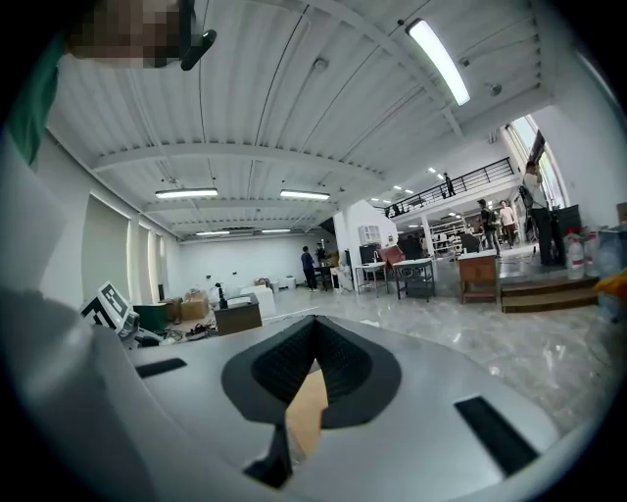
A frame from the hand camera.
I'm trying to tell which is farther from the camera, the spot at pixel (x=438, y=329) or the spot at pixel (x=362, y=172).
the spot at pixel (x=362, y=172)
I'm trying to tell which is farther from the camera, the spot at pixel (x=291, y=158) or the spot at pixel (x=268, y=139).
the spot at pixel (x=291, y=158)
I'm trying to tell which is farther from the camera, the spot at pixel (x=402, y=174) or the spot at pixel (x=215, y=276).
the spot at pixel (x=215, y=276)
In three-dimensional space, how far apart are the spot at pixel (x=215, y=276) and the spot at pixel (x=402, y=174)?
7.44 m
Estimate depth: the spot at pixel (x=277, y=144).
2.10 m
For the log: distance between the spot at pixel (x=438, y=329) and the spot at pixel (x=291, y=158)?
3.36 m
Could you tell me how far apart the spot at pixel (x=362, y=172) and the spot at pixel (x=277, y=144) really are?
1.92 m
